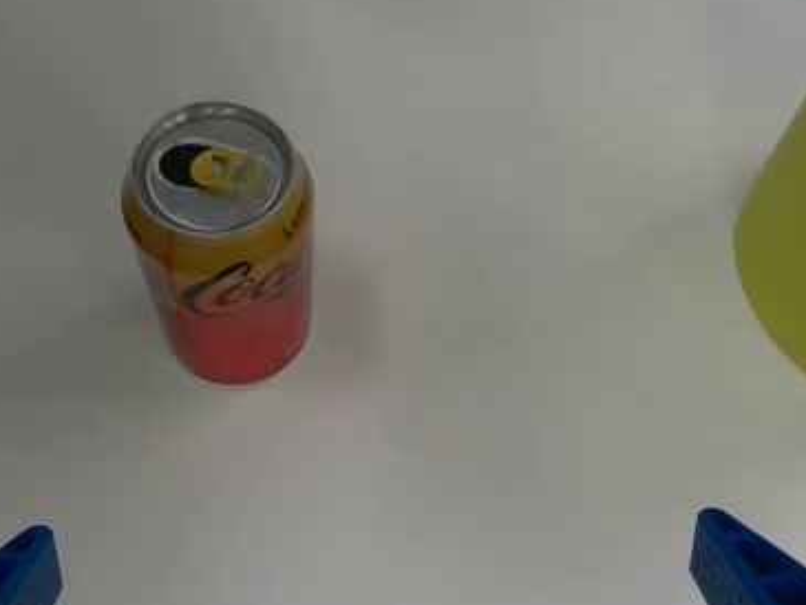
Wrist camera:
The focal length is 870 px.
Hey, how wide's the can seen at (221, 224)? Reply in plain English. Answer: The can seen at (221, 224) has a width of 0.060 m.
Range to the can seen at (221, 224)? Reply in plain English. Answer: From where the picture was taken, the can seen at (221, 224) is about 0.276 m away.
